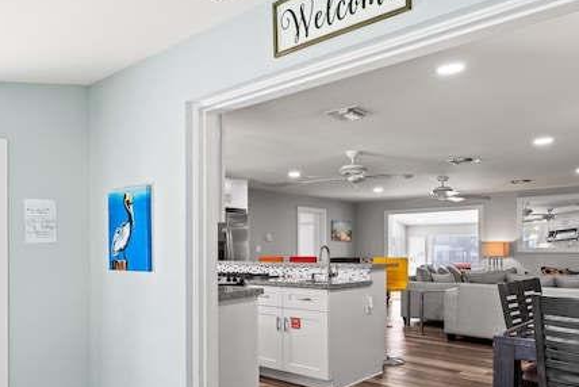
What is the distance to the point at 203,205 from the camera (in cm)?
274

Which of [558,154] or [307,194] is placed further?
[307,194]

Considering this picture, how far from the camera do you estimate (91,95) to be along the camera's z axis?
11.1 feet

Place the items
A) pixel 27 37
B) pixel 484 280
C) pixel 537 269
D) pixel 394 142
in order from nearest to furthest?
pixel 27 37, pixel 394 142, pixel 484 280, pixel 537 269

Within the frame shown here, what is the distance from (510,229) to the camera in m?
10.9

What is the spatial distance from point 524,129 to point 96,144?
13.1ft

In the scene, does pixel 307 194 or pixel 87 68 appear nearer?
pixel 87 68

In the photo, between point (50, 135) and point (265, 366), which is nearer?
point (50, 135)

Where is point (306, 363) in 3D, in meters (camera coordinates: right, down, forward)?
(0.14, 1.47, 4.41)

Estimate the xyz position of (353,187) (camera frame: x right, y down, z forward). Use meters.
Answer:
(1.16, -0.10, 9.74)

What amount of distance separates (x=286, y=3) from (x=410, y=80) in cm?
160

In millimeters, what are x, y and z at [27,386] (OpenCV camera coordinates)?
(-1574, 1159, 2896)

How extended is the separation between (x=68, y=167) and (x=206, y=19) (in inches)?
56.0

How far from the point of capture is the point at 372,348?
4.90m

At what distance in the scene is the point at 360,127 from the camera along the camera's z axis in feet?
16.5

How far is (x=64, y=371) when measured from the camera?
3.10 meters

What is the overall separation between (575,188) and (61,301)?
9.89 m

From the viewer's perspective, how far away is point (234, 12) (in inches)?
97.3

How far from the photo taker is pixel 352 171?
19.9 ft

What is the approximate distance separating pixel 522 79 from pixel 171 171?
249 centimetres

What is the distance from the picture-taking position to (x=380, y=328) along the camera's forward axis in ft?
16.8

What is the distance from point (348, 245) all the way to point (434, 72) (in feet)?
31.1

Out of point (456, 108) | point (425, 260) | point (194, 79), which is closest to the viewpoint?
point (194, 79)
